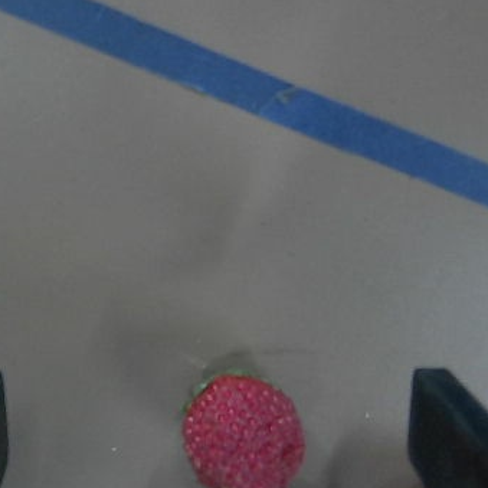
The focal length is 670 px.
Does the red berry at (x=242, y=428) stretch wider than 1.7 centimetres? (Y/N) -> Y.
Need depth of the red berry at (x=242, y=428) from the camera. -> 16.3 centimetres.
